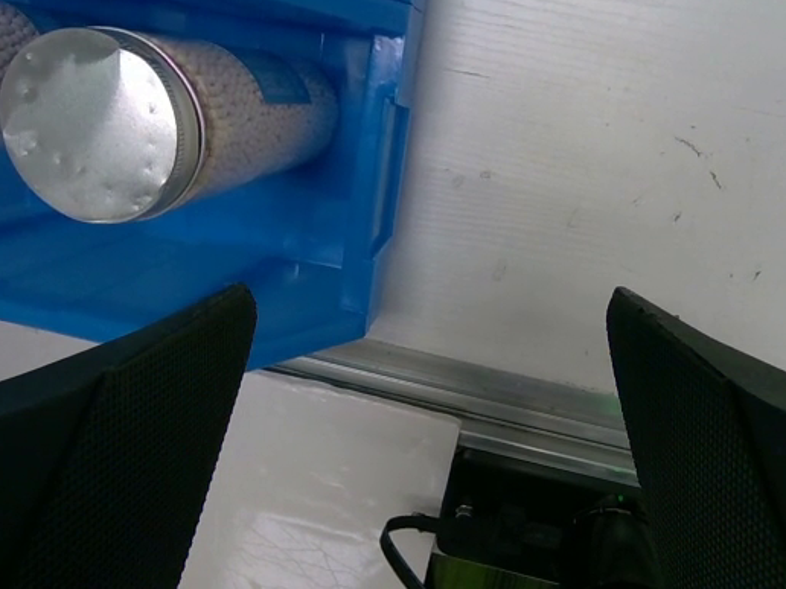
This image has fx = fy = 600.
**Question:** I need the width of the cylinder located at (127, 125). Give it in centimeters.
**Answer:** 5.5

**Question:** Let me know the depth of the cylinder located at (127, 125). Give it in centimeters.
**Answer:** 17.0

